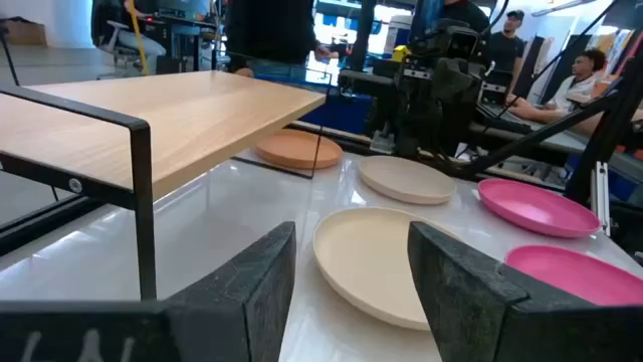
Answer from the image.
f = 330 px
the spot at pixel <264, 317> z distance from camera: 7 centimeters.
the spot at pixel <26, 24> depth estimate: 449 centimeters.
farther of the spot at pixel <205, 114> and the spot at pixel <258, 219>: The spot at pixel <258, 219>.
